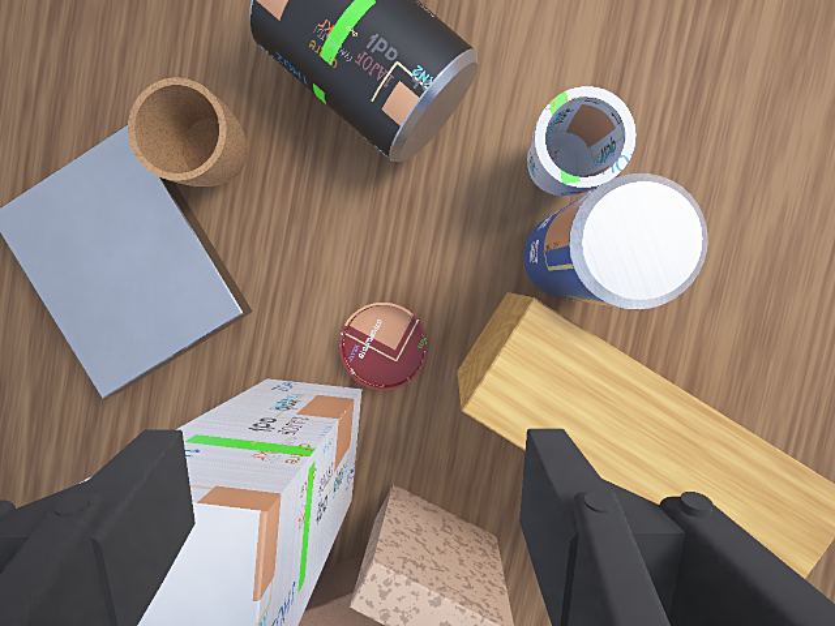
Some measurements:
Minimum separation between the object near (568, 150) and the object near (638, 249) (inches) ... 0.2
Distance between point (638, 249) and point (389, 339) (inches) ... 7.0
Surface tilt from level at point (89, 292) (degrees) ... 0
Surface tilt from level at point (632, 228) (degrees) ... 0
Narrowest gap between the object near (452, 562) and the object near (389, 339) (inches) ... 2.5
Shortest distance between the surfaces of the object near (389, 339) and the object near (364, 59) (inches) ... 3.4
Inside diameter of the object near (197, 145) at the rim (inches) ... 1.9
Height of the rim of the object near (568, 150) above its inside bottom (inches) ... 2.6
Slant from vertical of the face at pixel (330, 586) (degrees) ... 0
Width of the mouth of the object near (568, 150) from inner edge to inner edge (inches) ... 1.5
